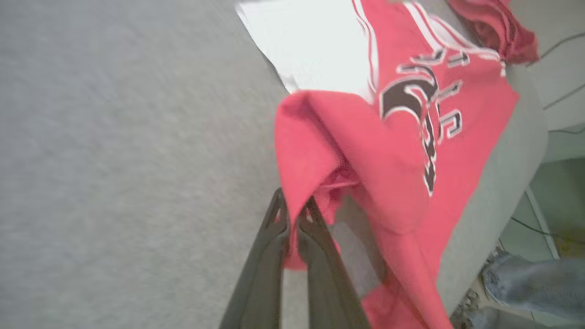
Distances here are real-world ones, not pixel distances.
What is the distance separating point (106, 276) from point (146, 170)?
0.061 meters

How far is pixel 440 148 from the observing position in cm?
22.9

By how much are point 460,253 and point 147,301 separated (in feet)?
1.013

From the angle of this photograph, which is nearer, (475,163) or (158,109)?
(158,109)

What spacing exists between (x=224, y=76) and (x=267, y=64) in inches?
1.44

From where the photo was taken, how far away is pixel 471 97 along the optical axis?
0.256 metres

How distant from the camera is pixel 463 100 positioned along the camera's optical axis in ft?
0.818

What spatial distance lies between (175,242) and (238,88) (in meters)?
0.112

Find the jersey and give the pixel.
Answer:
(411, 151)

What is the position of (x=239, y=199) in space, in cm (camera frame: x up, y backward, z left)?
(-1.7, -14.9, 3.5)

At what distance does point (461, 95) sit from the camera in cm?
24.7

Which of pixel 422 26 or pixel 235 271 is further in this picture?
pixel 422 26

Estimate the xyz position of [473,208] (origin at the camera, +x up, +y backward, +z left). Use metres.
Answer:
(-0.043, -0.271, -0.225)

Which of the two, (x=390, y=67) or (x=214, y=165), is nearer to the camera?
(x=214, y=165)

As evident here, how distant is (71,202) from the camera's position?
0.115 m

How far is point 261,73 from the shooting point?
0.172 m

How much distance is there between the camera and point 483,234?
288mm

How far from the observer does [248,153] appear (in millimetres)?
157
